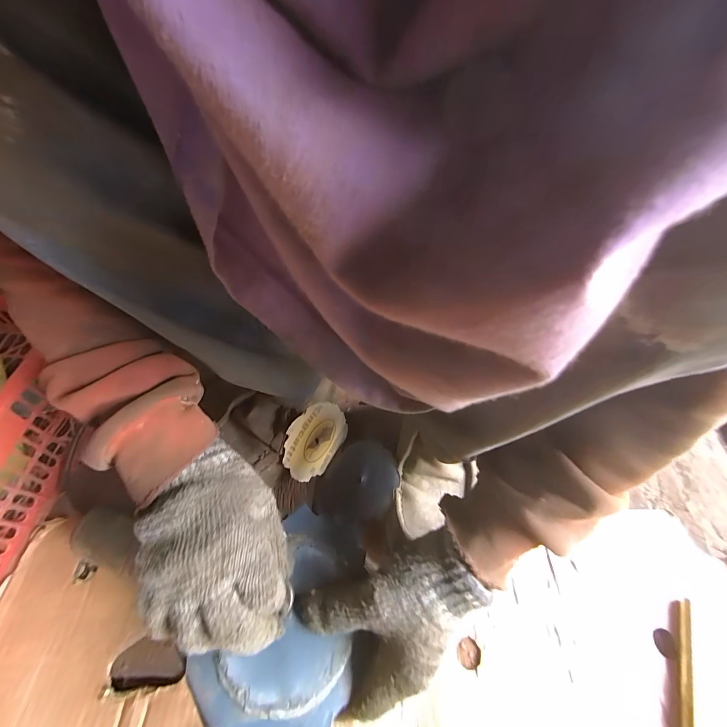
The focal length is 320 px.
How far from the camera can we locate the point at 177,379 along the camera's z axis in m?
0.28

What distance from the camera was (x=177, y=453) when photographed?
250 mm

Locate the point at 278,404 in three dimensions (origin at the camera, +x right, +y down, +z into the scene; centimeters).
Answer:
(-10.6, 5.2, 40.3)

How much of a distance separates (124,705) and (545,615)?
1.392 feet

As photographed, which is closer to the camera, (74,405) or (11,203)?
(11,203)

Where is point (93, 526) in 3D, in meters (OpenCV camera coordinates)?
(-0.273, 0.165, 0.326)

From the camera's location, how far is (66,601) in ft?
1.08

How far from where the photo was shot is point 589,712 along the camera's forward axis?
312 mm

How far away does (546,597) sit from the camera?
0.37 m

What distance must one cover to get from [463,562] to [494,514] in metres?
0.04

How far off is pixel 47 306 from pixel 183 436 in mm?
134

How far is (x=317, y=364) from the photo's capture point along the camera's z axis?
0.703 feet

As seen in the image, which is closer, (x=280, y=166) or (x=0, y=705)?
(x=280, y=166)

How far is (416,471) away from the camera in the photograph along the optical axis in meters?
0.39

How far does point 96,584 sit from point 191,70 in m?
0.47

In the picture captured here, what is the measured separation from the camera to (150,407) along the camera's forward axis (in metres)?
0.25

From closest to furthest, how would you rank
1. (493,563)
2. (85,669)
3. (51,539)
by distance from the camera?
(493,563) → (85,669) → (51,539)

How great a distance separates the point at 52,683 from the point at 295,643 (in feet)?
0.80

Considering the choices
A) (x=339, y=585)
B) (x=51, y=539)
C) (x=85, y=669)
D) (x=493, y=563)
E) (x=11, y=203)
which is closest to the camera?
(x=11, y=203)

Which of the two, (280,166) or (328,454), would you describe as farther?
(328,454)

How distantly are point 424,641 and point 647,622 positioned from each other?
32.3 cm

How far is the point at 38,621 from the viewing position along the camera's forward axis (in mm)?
320

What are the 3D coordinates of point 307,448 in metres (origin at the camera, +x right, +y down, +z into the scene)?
(-0.071, 0.107, 0.406)
